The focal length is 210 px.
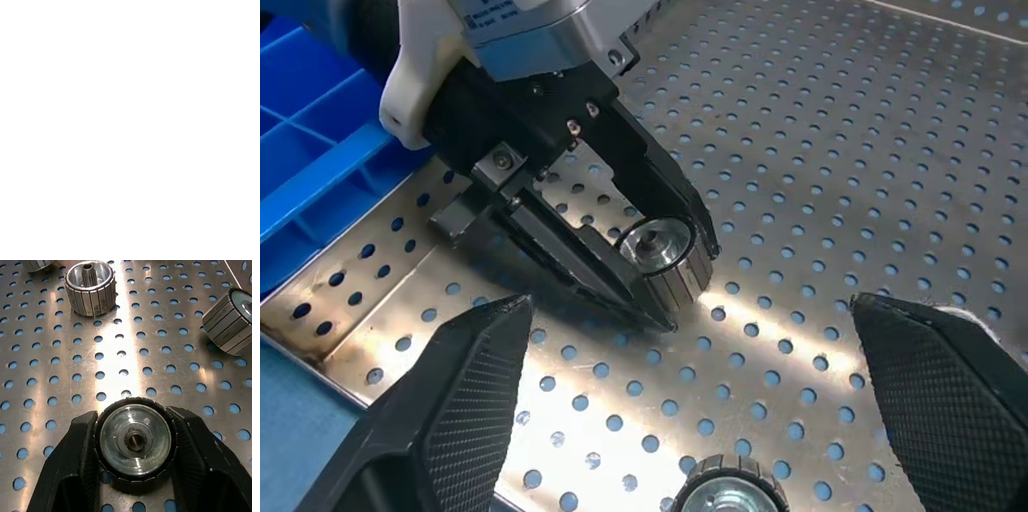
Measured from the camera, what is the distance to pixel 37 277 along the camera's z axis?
0.606ft

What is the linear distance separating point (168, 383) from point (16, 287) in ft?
0.524

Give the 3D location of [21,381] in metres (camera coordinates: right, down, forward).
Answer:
(-0.067, -0.003, 0.129)

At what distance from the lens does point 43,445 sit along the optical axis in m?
0.108

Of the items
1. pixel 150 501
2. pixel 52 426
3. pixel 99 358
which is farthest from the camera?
pixel 99 358

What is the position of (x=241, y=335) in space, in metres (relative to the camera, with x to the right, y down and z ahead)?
(0.065, -0.028, 0.119)

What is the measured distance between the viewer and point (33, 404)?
0.121m

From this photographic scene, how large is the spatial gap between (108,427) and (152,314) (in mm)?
99

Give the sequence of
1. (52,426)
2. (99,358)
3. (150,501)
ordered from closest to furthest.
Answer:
(150,501)
(52,426)
(99,358)

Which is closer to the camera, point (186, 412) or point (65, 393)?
point (186, 412)

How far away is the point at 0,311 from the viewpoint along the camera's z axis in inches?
6.45

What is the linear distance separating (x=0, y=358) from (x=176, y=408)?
122 millimetres

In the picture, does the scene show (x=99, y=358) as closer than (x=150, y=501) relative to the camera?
No

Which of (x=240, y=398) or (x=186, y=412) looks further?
(x=240, y=398)

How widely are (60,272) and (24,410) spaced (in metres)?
0.138

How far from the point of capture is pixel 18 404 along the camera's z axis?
121mm

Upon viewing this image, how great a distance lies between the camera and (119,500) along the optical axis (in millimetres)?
91

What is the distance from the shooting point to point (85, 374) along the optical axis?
0.432 feet

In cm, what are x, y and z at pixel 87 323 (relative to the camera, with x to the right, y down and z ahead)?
(-2.9, -4.7, 15.4)

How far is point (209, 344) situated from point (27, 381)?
0.124 metres

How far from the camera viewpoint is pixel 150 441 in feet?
0.309

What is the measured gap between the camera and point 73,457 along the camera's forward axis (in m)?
0.070
